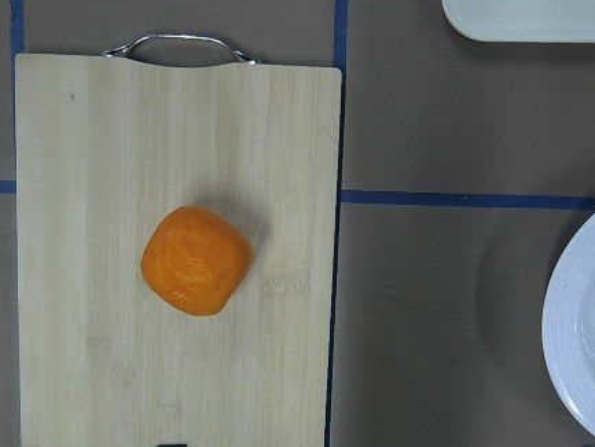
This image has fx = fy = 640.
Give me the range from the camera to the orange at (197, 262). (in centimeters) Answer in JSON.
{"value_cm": 43.0}

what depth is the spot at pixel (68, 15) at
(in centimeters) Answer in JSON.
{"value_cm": 48.6}

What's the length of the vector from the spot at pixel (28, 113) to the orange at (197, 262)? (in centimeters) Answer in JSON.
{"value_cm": 18.3}

